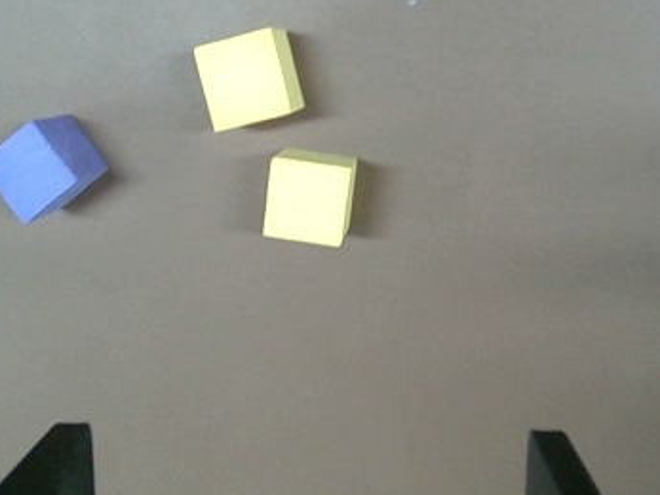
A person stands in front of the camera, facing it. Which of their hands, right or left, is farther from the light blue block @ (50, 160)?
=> Left.
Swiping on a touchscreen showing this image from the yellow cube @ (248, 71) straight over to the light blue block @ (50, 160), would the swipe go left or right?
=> Left.
